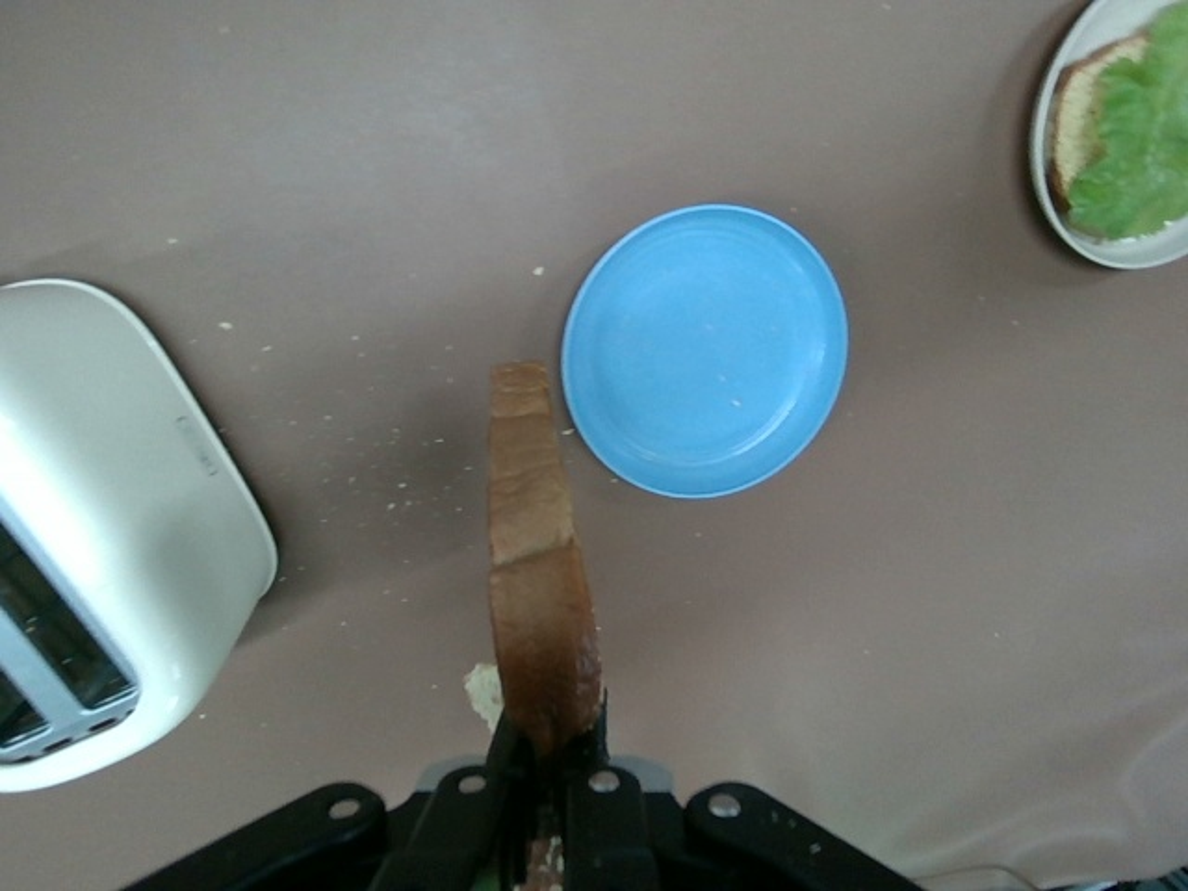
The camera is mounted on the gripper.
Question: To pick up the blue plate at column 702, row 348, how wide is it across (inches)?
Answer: roughly 7.7 inches

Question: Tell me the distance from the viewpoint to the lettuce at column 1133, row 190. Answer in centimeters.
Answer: It's roughly 48.9 centimeters from the lens.

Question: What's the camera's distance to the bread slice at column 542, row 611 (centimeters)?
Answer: Roughly 13.2 centimeters from the viewpoint.

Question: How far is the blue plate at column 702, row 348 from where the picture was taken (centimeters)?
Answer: The camera is 49.7 centimeters from the blue plate at column 702, row 348.

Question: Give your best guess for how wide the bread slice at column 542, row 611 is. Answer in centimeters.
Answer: Probably around 1.7 centimeters.

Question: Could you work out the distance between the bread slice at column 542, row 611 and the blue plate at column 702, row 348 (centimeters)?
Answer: They're about 38.8 centimeters apart.

